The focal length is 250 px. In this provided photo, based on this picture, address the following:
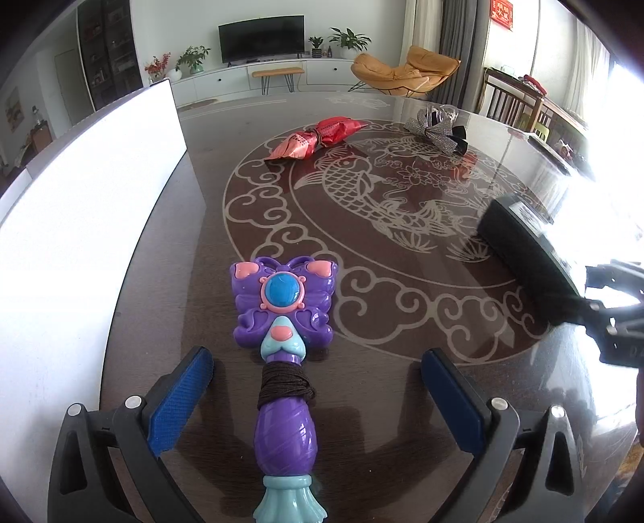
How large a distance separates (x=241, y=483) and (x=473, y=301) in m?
0.161

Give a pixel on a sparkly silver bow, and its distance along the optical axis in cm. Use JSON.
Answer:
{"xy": [437, 131], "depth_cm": 23.7}

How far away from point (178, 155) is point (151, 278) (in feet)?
0.562

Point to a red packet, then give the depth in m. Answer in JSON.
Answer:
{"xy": [318, 137], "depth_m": 0.210}

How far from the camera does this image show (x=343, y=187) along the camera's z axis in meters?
0.191

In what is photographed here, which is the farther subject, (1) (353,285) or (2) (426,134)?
(2) (426,134)

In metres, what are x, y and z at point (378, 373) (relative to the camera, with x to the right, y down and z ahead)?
(0.030, 0.045, 0.110)

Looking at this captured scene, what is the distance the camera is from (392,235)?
0.161 meters

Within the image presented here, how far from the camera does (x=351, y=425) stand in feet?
0.317

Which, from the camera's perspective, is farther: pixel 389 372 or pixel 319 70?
pixel 319 70

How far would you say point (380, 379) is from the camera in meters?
0.108

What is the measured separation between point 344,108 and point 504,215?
31.3 centimetres

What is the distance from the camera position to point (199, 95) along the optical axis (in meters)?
1.879

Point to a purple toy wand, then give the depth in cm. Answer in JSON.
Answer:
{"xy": [284, 342], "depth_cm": 9.5}

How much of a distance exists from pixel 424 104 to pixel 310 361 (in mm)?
544

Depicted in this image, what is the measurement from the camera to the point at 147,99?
0.138 metres

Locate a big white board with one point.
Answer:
(81, 225)

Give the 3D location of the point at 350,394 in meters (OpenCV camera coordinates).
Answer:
(0.016, 0.053, 0.105)

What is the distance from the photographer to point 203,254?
0.151 metres

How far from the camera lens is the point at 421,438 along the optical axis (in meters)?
0.090

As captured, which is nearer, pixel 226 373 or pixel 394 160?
pixel 226 373
